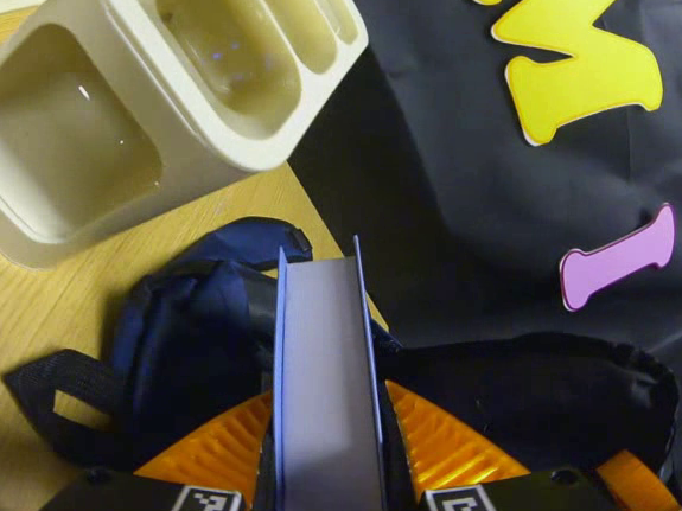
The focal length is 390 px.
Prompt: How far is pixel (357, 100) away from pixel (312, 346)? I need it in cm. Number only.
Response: 39.4

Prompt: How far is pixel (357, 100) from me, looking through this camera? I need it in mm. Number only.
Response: 431

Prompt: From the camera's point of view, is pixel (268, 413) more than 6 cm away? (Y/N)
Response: Y

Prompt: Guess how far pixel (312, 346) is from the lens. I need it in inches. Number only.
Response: 5.4

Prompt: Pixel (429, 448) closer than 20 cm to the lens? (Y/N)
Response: Y

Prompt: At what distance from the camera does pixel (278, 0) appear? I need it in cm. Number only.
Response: 15.4

